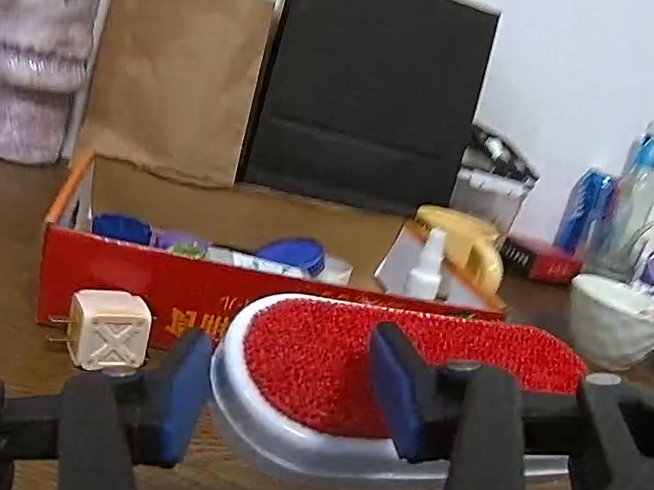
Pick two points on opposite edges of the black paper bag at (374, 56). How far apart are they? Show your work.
True size ≈ 25.7 cm
Edges: (275, 31), (482, 84)
Size in pixels = sqrt((482 - 275)^2 + (84 - 31)^2) = 214 px
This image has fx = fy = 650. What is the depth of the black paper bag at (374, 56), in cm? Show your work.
Depth = focal length * true size / size in pixels = 650 * 25.7 / 214 = 78.1 cm
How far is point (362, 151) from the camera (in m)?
0.761
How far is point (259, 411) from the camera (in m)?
0.138
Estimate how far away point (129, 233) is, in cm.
54.7
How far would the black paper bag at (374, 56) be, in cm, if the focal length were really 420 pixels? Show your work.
Depth = focal length * true size / size in pixels = 420 * 25.7 / 214 = 50.4 cm
